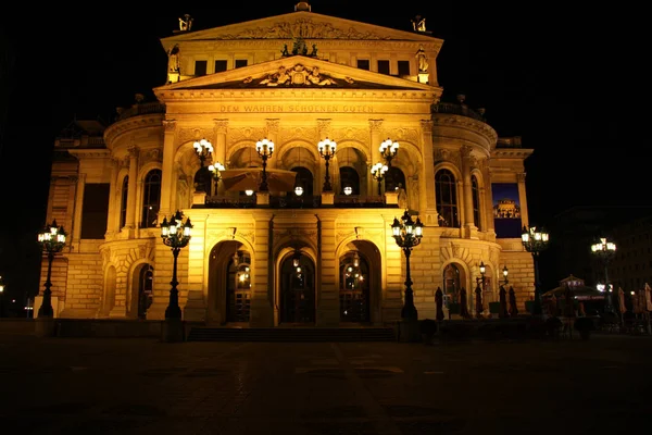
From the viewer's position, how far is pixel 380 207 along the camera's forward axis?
112 feet

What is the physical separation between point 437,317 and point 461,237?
13.3 meters

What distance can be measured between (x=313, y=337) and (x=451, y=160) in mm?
20840

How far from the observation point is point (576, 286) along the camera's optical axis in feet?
146

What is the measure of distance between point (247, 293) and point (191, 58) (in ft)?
63.7

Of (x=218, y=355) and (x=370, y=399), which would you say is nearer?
(x=370, y=399)

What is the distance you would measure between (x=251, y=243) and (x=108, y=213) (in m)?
17.1

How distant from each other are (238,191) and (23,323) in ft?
53.8

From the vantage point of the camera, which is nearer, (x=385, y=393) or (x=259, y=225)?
(x=385, y=393)

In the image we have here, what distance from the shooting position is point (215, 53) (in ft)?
145

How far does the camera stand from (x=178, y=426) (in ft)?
24.0

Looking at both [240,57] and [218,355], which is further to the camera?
[240,57]

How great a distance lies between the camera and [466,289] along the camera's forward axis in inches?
1625

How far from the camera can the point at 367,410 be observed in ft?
27.7

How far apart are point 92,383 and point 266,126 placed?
96.0 feet

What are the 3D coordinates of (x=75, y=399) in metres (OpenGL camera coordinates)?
(-4.14, -3.01, -9.30)

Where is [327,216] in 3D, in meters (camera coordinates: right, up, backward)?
(0.10, 0.03, -33.88)

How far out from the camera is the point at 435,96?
130ft

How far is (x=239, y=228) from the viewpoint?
112 ft

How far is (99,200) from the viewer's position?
46.3m

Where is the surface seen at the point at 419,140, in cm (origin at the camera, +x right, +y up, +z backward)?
(663, 540, -3966)

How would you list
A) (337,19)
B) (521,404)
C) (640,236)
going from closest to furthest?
(521,404)
(337,19)
(640,236)

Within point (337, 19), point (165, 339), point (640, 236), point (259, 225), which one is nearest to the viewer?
point (165, 339)
